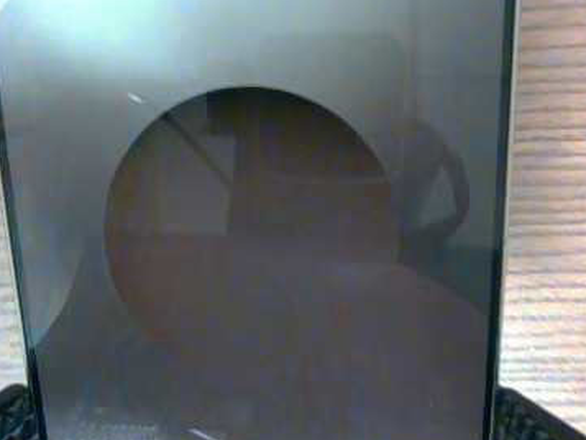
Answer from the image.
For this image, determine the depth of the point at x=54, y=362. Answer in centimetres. Approximately 9.1 cm
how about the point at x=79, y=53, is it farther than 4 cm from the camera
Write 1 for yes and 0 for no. 1
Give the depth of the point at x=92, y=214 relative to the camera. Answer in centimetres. Approximately 8.8 cm
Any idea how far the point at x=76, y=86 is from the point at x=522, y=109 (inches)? Approximately 4.5 in
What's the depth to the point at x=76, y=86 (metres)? Approximately 0.085 m
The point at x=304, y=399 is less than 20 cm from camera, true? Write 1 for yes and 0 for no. 1
